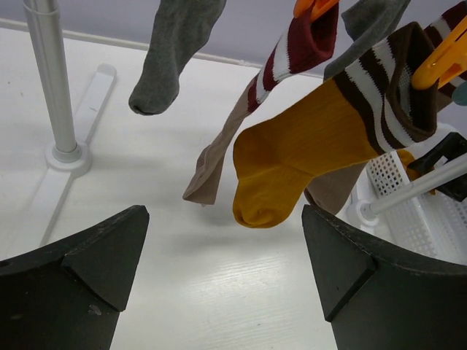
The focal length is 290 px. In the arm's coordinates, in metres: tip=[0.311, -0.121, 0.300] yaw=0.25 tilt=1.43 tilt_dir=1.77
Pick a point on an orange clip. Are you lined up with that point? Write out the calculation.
Orange clip: pixel (446, 63)
Spot straight below the gripper: (156, 294)
Offset right in the image: about 0.108 m
Offset up in the image: about 0.075 m
Image right, in the arm's axes = (cos(yaw), sin(yaw)) = (cos(0.25), sin(0.25)) = (0.969, 0.247)
Image up, in the arm's axes = (-sin(yaw), cos(yaw)) = (-0.247, 0.969)
Move = offset right * image right + offset up * image up = 0.108 * (0.969, 0.247) + 0.075 * (-0.247, 0.969) = (0.086, 0.099) m
Goal = tip + move = (0.311, -0.121) + (0.086, 0.099) = (0.397, -0.022) m
Length of the move = sqrt(0.086^2 + 0.099^2) = 0.131 m
Lined up (within 0.02 m)? 0.131 >= 0.02, so no
